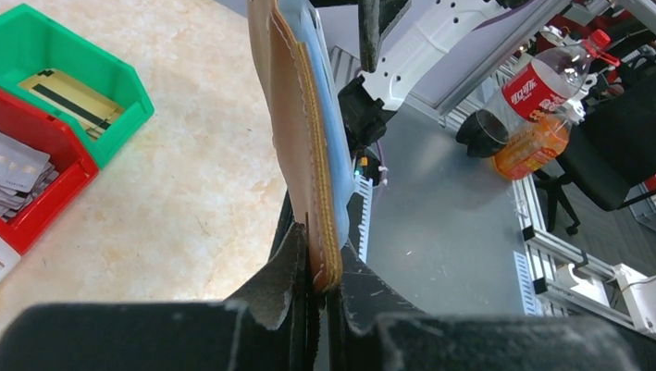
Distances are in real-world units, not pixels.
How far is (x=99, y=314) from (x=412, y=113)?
0.914m

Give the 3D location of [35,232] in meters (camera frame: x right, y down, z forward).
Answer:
(-0.284, 0.046, 0.378)

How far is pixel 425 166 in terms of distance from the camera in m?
0.820

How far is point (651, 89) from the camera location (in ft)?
7.848

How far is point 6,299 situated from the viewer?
0.367 m

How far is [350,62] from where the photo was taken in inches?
35.12

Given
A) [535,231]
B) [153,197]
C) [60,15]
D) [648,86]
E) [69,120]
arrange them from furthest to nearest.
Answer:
[648,86], [535,231], [60,15], [153,197], [69,120]

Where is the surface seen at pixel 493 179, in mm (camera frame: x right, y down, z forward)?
(382, -15, 931)

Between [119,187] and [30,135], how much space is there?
0.349ft

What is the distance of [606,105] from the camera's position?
253.1 cm

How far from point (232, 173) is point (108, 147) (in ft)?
0.554

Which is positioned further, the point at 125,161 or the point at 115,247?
the point at 125,161

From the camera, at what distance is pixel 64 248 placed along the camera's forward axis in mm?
414

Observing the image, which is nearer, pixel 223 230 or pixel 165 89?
pixel 223 230

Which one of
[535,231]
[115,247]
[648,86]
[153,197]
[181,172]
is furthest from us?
[648,86]

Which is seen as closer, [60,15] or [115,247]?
[115,247]

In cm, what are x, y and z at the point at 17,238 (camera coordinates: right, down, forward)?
(-28.9, 4.9, 36.0)

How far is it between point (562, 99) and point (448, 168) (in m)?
0.248

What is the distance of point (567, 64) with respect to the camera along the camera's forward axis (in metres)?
0.768

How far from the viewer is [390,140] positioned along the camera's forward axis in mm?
810

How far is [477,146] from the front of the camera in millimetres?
902

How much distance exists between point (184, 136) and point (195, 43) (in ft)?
0.690

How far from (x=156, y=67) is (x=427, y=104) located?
614 mm
